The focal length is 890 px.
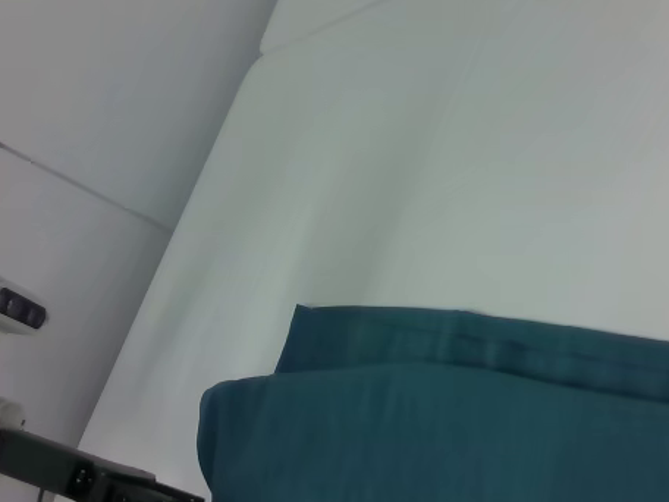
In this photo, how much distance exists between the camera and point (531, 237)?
45.5 cm

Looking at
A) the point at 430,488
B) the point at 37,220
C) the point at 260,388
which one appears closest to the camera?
the point at 430,488

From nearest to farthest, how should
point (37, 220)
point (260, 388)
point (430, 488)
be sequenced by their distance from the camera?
point (430, 488) < point (260, 388) < point (37, 220)

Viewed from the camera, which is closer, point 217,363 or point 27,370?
point 217,363

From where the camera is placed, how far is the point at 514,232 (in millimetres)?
468

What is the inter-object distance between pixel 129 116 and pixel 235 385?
54.6cm

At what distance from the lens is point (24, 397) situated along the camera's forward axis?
1.076m

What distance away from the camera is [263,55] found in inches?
39.89

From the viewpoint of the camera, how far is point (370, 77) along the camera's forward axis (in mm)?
712

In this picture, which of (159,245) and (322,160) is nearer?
(322,160)

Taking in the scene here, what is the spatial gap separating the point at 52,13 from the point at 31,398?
1.504 ft

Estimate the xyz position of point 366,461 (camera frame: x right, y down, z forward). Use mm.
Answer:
(17, 113, 480)

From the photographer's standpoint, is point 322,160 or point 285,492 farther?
point 322,160

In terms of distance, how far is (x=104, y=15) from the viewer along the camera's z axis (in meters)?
1.055

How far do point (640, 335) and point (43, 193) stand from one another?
84.4cm

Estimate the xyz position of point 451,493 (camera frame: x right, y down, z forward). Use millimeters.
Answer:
(54, 112, 414)

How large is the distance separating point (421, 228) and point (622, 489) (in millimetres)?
239

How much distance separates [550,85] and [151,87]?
2.280 feet

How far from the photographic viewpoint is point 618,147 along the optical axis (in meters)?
0.430

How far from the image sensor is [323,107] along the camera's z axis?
77.7 cm

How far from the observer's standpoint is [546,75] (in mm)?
506

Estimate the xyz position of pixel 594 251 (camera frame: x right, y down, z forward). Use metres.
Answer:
(0.120, 0.000, 0.412)

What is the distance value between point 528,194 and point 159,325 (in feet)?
1.803
